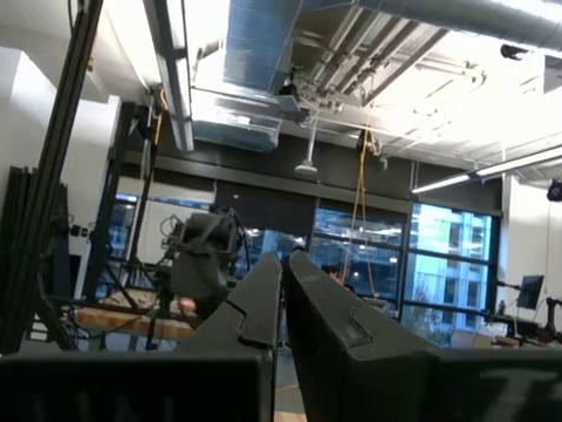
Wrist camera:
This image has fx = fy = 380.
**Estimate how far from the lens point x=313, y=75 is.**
3.80 m.

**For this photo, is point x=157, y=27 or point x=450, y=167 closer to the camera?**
Point x=157, y=27.

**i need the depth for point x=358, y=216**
5.15 m.

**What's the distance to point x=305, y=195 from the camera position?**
5.11 m.

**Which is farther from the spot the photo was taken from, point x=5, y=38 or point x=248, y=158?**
Point x=248, y=158.

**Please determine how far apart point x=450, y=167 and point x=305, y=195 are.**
2.04 m.

